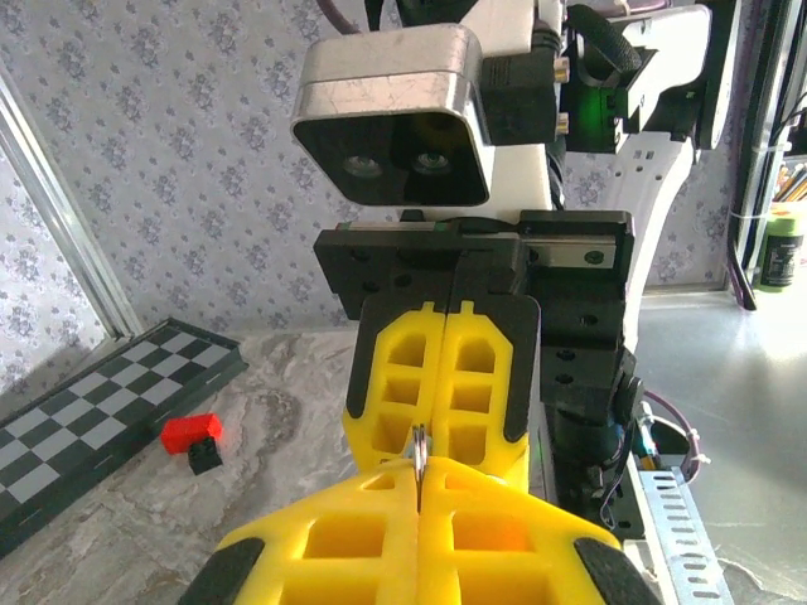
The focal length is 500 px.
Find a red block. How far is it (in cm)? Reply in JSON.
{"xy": [180, 431], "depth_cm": 58.1}
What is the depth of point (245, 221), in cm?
78.5
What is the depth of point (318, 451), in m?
0.563
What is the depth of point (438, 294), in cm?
14.7
